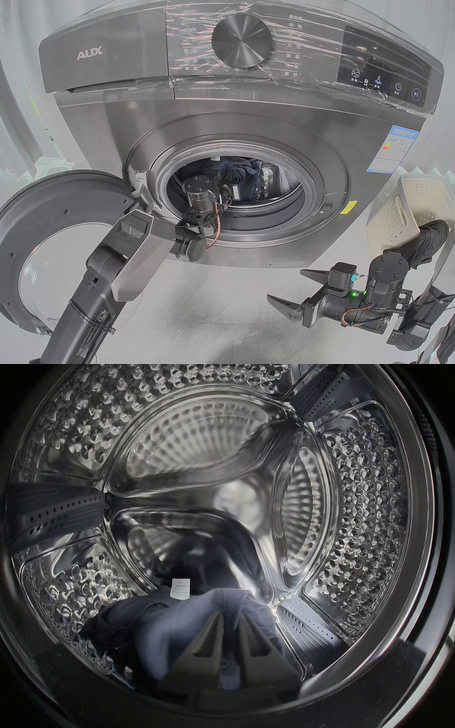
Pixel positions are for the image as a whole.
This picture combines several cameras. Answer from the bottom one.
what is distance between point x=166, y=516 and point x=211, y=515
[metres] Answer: About 0.076 m.
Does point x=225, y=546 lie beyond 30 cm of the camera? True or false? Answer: false
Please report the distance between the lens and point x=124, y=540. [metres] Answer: Its depth is about 0.185 m.
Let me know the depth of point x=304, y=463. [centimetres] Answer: About 21.9 cm from the camera.
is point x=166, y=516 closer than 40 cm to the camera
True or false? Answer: true
